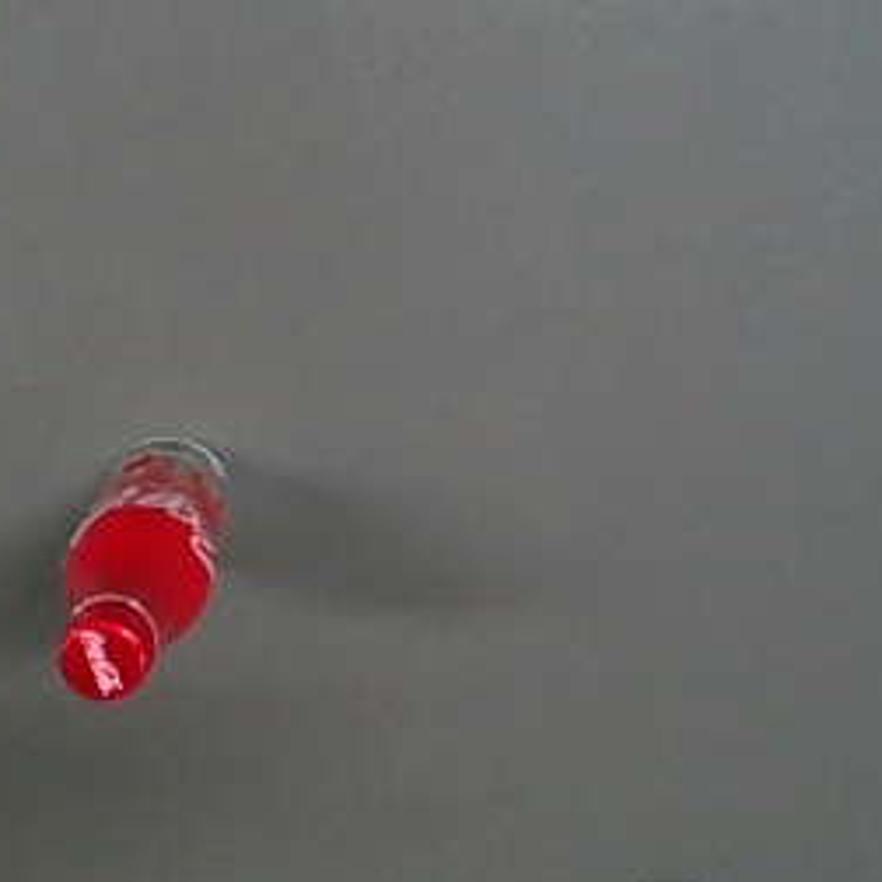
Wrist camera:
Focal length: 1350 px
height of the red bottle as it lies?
It stands 18.9 cm high.

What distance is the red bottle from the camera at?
It's 44.1 cm away.

